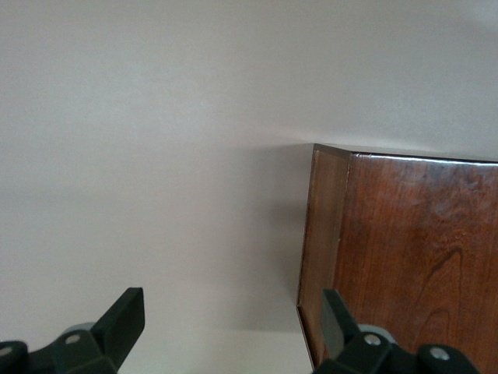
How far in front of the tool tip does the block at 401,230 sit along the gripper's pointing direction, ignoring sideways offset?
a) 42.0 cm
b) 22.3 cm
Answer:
b
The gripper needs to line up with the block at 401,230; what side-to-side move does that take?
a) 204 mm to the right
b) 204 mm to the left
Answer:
a
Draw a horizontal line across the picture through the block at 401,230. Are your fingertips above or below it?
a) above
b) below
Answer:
b
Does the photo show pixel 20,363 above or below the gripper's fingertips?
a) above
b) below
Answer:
b
